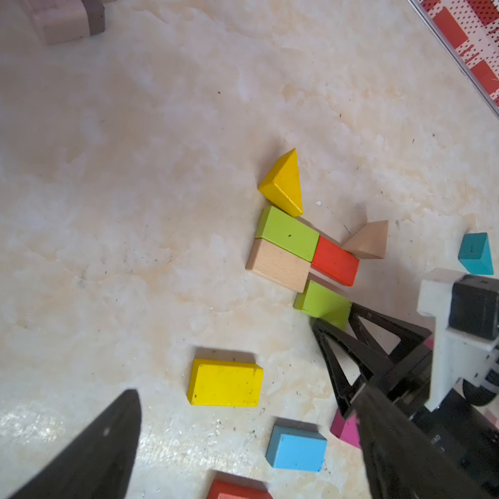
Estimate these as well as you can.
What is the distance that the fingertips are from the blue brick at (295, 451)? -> 8.3 in
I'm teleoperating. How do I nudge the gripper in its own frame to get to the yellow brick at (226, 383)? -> left 0.7 in, down 4.3 in, forward 3.8 in
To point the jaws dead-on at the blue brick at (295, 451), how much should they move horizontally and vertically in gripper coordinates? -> right 1.7 in, down 7.4 in
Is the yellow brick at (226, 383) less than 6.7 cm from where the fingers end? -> no
